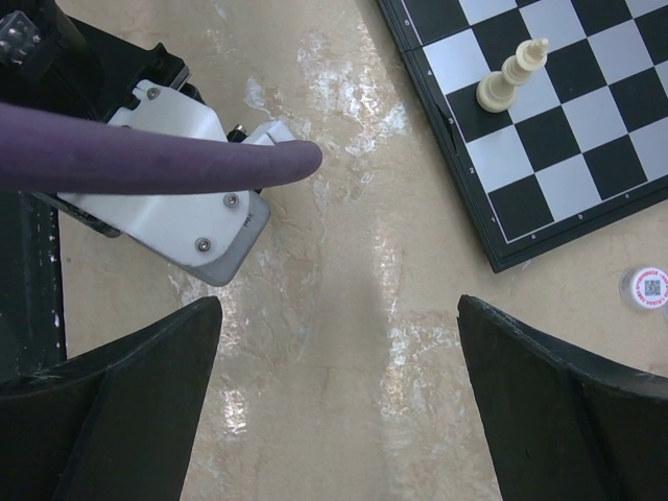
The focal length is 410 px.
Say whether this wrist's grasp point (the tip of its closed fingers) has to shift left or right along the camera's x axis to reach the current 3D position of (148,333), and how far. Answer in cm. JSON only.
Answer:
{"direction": "left", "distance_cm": 4.9}

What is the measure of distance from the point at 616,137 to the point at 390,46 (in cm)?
16.6

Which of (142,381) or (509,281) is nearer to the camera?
(142,381)

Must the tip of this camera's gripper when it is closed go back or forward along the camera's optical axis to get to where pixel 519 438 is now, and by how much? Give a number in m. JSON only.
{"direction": "back", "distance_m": 0.051}

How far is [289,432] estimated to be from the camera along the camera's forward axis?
0.28 metres

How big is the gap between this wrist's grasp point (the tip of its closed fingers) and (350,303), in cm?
13.6

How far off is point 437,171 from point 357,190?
0.192 feet

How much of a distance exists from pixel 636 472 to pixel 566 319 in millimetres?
256

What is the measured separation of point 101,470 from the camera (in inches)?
3.05

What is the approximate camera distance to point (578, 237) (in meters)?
0.27

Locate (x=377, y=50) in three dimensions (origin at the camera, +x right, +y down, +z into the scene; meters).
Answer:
(0.025, -0.147, 0.291)

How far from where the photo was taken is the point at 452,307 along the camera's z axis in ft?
0.94

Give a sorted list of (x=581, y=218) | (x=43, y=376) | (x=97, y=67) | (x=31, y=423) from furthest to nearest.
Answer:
(x=581, y=218) → (x=97, y=67) → (x=43, y=376) → (x=31, y=423)

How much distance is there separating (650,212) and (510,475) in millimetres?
276

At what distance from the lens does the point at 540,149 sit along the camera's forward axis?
27.1 centimetres

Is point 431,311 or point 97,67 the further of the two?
point 431,311

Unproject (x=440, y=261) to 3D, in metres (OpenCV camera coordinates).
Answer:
(0.069, 0.003, 0.288)

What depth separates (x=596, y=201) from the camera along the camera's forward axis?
27.2 centimetres

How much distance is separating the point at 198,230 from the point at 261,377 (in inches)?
6.51

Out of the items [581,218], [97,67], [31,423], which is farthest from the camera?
[581,218]

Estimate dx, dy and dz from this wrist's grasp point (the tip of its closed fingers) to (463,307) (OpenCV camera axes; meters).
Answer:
(0.044, 0.000, -0.005)

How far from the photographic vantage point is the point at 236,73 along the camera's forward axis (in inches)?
11.30

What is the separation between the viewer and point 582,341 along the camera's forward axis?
289mm

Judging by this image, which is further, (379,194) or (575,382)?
(379,194)

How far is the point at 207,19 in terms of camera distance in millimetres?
287

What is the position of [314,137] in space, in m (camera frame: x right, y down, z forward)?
(-0.019, -0.084, 0.287)

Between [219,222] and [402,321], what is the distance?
17.2cm
